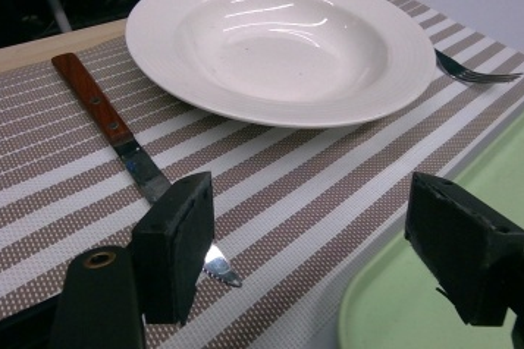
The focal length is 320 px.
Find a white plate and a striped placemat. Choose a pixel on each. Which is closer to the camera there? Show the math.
White plate: pixel (297, 62), depth ~ 24.4 cm
Striped placemat: pixel (311, 184), depth ~ 18.1 cm
Compare the depths: 18.1 < 24.4
Closer to the camera: striped placemat
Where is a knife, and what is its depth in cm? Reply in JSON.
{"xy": [151, 182], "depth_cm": 16.8}
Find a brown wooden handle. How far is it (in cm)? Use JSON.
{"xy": [68, 65], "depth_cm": 21.1}
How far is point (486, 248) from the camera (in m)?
0.066
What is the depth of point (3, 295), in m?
0.129
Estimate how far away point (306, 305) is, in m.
0.138
